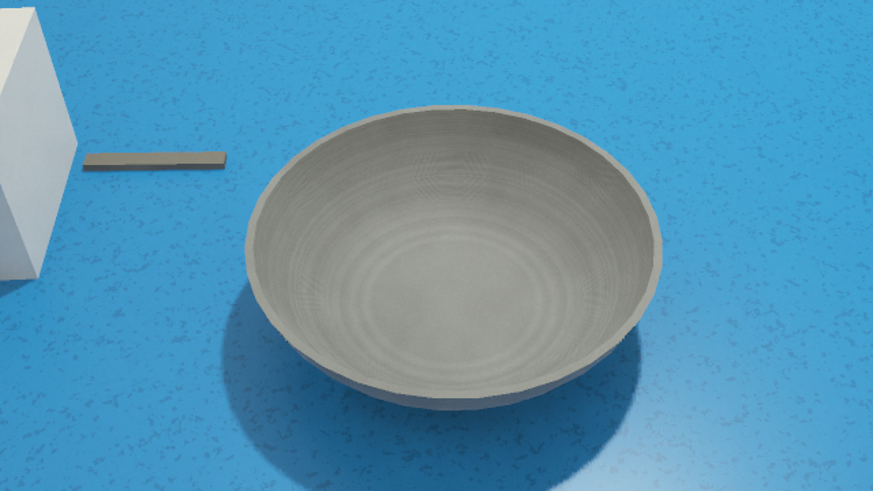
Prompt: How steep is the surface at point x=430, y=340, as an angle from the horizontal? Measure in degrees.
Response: 0 deg.

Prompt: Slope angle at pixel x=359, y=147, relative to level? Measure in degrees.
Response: 65 deg.

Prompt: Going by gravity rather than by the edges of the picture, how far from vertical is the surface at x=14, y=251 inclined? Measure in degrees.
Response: 0 deg.

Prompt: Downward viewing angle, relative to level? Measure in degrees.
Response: 45 deg.

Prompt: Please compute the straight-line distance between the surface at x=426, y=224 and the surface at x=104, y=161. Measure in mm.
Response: 150 mm.

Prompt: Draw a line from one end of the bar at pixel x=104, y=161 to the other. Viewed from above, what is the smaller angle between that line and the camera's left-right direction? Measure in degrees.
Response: 1 deg.

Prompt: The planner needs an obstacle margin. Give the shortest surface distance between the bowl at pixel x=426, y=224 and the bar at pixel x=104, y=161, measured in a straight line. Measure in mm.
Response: 64 mm.

